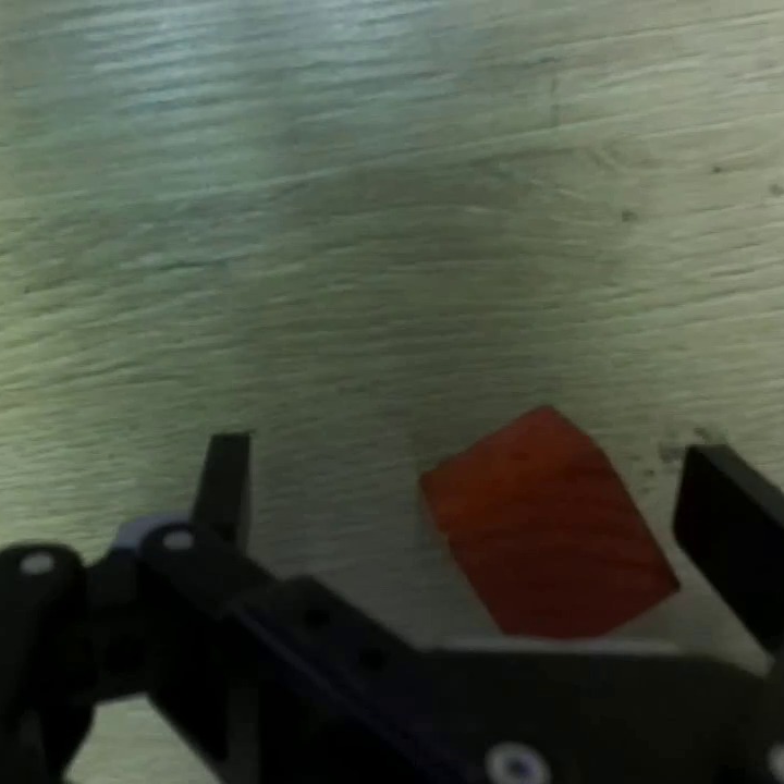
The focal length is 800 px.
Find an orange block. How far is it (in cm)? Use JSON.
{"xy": [537, 518], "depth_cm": 17.6}
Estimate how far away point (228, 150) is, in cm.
18.9
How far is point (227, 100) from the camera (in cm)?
18.7
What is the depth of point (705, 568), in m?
0.150
